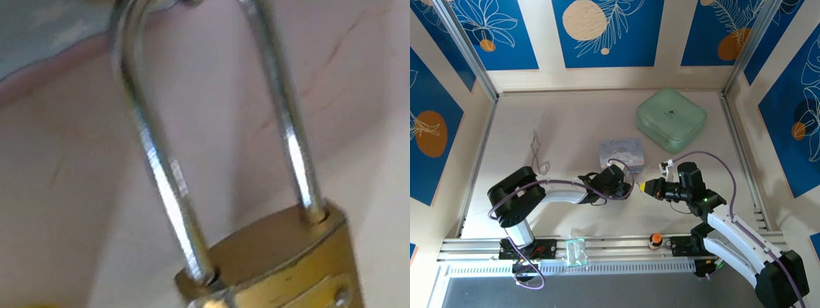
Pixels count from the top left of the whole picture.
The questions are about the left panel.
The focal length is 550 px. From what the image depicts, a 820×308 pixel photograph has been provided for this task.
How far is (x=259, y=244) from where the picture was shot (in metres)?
0.090

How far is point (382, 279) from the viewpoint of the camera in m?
0.113

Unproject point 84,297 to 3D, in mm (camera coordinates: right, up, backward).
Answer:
(-22, -26, -101)

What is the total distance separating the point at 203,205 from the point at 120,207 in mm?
16

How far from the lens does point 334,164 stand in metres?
0.113

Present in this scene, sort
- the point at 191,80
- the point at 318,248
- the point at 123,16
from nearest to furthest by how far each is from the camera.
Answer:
the point at 123,16
the point at 318,248
the point at 191,80

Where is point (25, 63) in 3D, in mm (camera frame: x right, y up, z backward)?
(-28, 14, -86)

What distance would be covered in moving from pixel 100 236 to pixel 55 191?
12mm

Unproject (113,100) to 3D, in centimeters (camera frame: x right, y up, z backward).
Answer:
(-1.7, 1.0, -10.6)

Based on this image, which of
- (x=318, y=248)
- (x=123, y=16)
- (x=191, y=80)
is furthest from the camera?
(x=191, y=80)

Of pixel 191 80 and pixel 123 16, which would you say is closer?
pixel 123 16

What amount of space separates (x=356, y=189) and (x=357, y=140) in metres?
0.010

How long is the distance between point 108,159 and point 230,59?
0.104 feet

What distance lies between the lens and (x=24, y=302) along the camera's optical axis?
0.325 ft

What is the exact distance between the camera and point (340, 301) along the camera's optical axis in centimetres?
9.4

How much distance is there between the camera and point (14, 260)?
3.91 inches

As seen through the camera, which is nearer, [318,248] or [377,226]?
[318,248]

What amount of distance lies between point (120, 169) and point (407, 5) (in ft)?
0.242

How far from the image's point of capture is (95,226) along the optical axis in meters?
0.103

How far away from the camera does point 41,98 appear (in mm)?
103

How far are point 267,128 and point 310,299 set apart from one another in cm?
3.6

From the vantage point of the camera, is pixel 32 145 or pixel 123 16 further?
pixel 32 145

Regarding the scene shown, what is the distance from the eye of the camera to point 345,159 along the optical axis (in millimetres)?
114
